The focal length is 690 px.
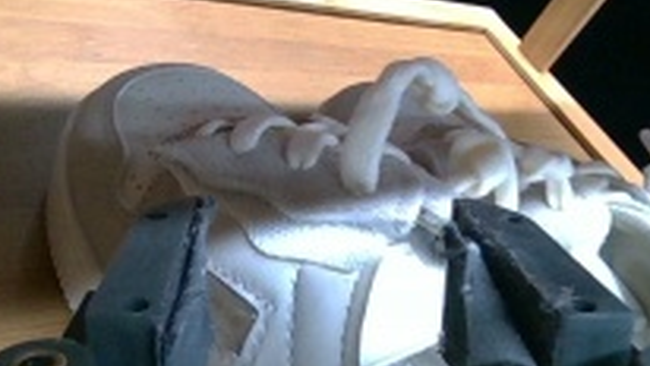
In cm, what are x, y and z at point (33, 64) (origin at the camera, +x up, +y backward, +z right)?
(3.7, -20.9, -9.1)

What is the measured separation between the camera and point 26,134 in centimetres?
18.8

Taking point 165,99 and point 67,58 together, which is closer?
point 165,99

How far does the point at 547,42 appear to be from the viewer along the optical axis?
363 millimetres

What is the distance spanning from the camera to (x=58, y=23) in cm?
22.7

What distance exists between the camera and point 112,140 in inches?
6.02

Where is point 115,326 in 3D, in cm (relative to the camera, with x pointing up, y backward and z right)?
(-1.5, -7.0, -2.2)

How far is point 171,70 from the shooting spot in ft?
0.59

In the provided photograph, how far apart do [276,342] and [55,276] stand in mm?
77

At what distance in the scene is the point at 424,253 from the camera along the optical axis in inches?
4.84

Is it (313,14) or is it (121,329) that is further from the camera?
(313,14)

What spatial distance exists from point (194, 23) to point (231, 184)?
0.540ft

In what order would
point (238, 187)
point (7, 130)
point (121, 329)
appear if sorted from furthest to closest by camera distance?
1. point (7, 130)
2. point (238, 187)
3. point (121, 329)

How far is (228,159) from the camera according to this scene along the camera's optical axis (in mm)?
122

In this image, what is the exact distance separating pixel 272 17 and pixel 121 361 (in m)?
0.24

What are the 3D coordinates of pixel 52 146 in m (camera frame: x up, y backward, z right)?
(0.010, -0.189, -0.077)

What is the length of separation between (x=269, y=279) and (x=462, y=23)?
295 millimetres

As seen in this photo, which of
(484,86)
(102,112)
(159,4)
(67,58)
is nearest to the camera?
(102,112)

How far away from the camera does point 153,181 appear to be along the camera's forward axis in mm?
130

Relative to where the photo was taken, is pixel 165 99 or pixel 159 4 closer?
pixel 165 99

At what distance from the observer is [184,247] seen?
0.09 m

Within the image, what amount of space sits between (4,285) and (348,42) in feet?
0.65
